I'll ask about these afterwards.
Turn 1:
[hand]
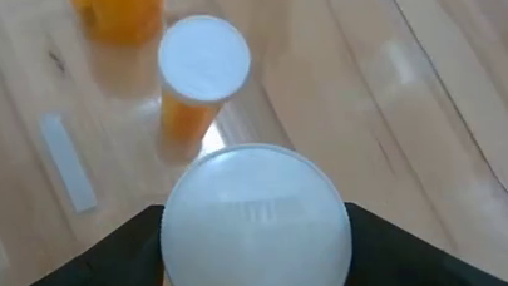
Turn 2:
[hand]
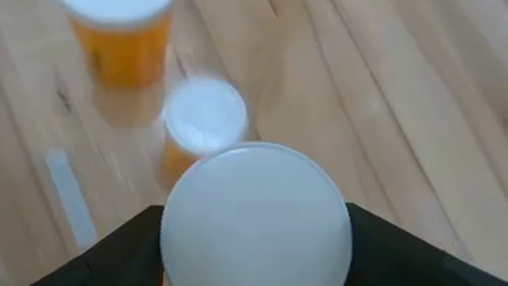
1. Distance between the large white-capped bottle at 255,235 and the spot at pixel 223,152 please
0.021 m
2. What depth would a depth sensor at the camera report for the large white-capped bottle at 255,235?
0.098 m
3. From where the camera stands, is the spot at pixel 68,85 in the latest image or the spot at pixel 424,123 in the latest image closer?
the spot at pixel 68,85 in the latest image
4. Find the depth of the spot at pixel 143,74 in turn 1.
0.184 m
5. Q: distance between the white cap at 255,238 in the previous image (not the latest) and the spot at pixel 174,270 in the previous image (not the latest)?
0.020 m
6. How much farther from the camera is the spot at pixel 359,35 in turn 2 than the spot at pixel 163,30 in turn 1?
0.051 m
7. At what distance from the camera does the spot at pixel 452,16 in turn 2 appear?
0.263 m
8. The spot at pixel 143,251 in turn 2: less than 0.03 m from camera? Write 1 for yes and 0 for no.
0
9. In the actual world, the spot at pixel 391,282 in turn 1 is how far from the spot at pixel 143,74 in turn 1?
0.144 m
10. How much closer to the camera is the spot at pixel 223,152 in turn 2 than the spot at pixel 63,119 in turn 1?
0.069 m
